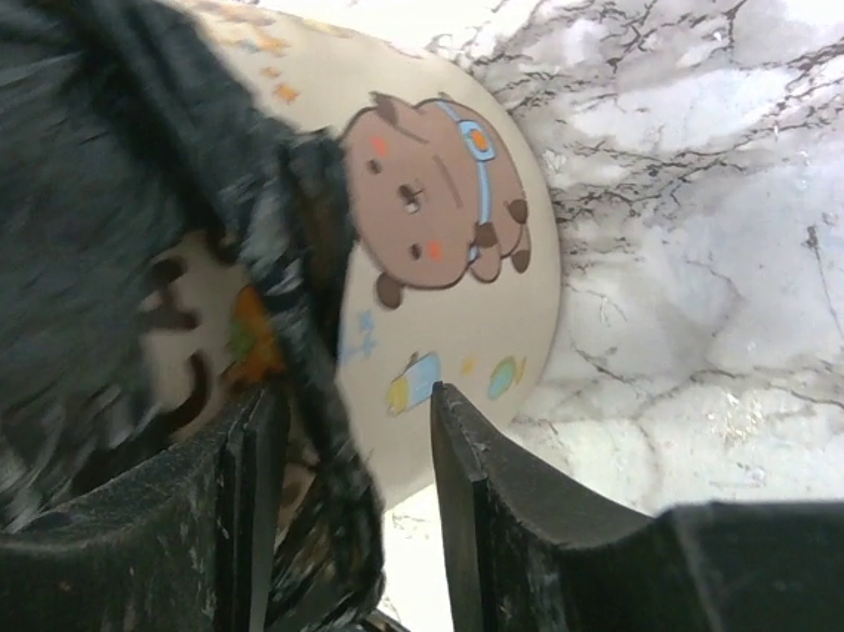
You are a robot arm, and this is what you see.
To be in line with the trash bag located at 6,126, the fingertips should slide 2.6 inches to the left.
